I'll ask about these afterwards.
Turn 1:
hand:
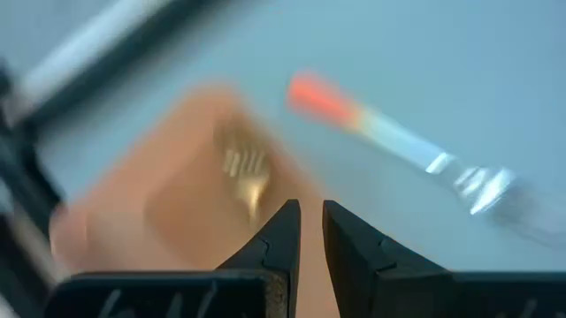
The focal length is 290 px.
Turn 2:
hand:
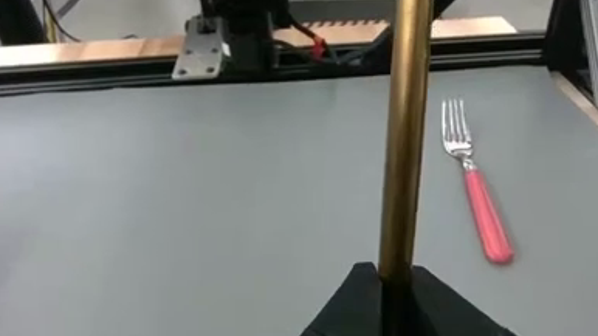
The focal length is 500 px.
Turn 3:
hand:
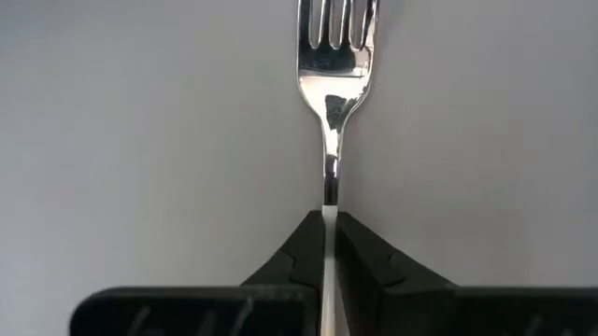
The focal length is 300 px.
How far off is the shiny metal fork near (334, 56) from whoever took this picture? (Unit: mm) about 81 millimeters
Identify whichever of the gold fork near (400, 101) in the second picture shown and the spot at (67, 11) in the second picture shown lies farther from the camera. the spot at (67, 11) in the second picture shown
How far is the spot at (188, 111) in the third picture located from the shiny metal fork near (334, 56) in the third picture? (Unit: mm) about 42 millimeters
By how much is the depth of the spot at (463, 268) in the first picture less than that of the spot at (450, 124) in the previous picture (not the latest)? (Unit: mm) 276 millimeters
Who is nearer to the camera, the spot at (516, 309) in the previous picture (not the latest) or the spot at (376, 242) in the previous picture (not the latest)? the spot at (516, 309) in the previous picture (not the latest)
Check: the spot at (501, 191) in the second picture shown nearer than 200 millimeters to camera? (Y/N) N
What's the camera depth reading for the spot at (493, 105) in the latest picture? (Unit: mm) about 83 millimeters
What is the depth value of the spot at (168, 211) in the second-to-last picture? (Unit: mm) about 403 millimeters
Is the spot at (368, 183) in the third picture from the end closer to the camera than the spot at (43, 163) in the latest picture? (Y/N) N
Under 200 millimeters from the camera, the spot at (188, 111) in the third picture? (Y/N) Y
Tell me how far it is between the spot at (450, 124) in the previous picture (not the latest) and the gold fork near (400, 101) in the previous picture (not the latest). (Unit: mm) about 408 millimeters
